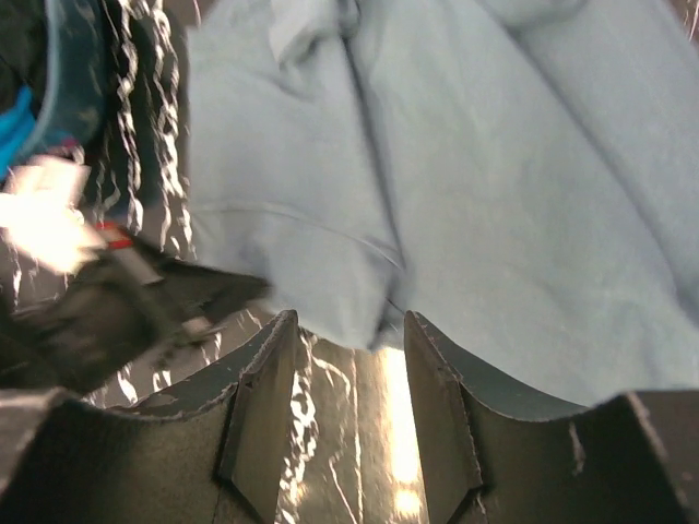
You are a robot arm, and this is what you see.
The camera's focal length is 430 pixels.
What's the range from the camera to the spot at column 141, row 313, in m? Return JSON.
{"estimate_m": 0.261}
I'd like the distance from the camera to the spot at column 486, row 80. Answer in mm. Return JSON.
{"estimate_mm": 297}
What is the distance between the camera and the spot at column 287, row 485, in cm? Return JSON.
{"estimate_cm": 36.4}
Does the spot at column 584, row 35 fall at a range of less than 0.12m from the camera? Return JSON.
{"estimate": false}
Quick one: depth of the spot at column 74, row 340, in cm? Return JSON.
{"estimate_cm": 23.3}
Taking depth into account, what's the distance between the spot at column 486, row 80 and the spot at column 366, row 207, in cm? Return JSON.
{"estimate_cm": 12.4}
